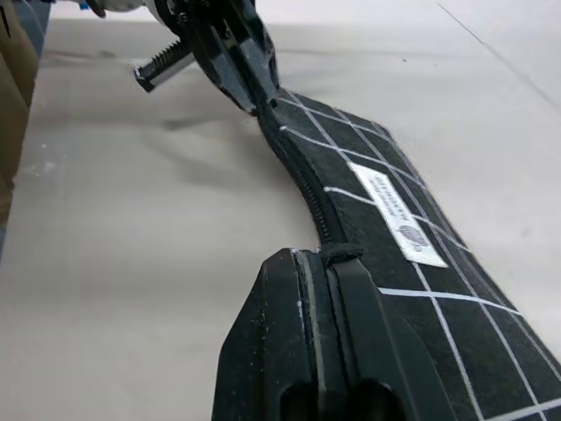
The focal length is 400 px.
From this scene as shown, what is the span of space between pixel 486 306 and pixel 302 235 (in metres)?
0.10

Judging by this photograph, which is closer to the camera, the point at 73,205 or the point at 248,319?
the point at 248,319

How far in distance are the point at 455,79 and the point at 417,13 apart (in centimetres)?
12.6

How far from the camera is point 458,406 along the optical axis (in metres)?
0.12

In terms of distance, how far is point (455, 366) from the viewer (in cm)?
12.7

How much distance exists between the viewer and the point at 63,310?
185 millimetres

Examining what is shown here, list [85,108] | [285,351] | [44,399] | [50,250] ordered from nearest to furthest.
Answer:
[285,351], [44,399], [50,250], [85,108]

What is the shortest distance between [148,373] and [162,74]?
168mm

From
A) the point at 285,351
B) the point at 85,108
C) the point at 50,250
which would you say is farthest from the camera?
the point at 85,108

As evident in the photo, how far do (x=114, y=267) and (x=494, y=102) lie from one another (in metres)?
0.31

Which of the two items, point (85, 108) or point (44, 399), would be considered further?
point (85, 108)

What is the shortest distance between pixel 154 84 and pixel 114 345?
154 mm

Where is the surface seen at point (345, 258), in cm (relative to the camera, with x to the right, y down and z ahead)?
(1.3, 1.0, 8.0)

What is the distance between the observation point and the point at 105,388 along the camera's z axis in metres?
0.16

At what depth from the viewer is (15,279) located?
0.633ft

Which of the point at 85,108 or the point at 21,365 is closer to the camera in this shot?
the point at 21,365

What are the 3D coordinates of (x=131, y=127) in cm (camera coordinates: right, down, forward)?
(-10.2, -5.7, 26.9)

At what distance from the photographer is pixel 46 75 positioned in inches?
11.91

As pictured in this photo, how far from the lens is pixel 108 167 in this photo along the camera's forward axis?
245 millimetres

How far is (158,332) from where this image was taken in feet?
0.59

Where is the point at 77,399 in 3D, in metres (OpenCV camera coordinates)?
(-0.085, 0.079, 0.161)

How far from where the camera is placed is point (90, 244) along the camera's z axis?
20.9cm

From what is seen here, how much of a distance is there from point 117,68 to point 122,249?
0.579ft
